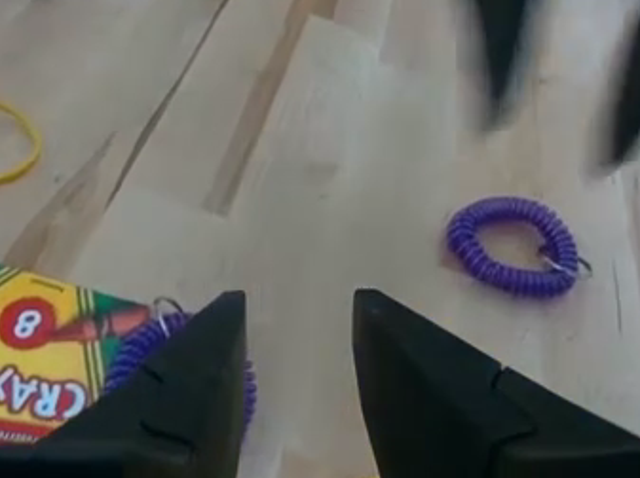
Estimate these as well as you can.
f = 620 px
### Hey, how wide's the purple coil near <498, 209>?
Close to 5.0 cm.

